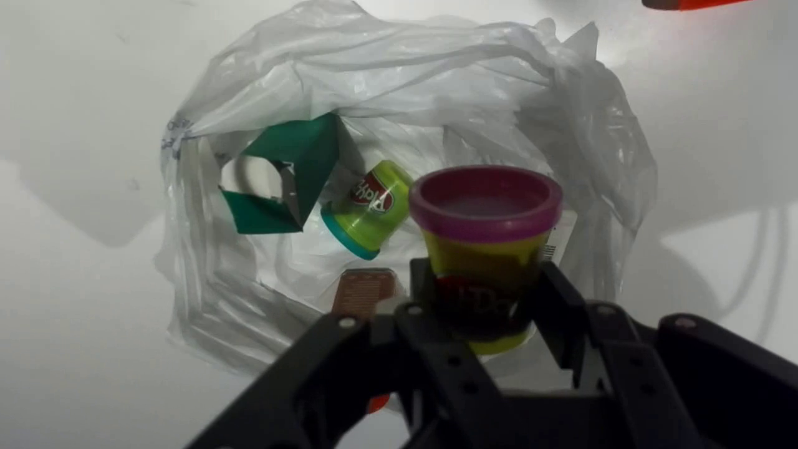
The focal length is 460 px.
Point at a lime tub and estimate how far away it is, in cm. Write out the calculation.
Pixel: (374, 205)
Endpoints: (339, 241), (407, 174)
Apparent span = √((407 − 339)² + (241 − 174)²) = 95 px
Actual span ≈ 6.4 cm
Distance from the camera = focal length × actual span / apparent span = 460 × 6.4 / 95 = 31.0 cm
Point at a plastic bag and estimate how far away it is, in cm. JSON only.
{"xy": [367, 68], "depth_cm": 25.4}
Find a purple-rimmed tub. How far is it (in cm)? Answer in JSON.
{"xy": [489, 256], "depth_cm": 13.3}
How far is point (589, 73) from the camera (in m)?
0.224
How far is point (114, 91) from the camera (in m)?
0.312
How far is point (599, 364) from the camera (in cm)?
10.0
